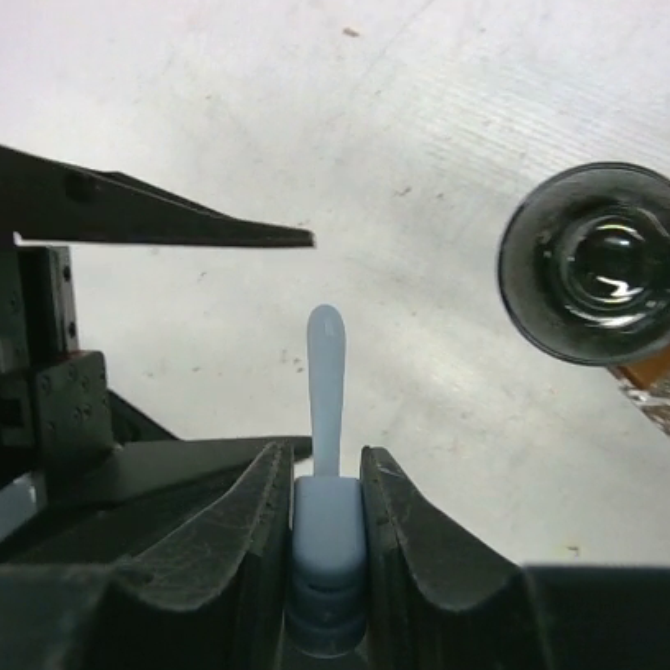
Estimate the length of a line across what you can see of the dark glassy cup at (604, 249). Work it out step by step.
Physical span ≈ 8.1 cm
Edges: (604, 163), (604, 365)
Span in pixels = 365 - 163 = 202 px
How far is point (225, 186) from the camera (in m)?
0.50
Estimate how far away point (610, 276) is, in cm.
32.1
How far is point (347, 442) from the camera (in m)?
0.49
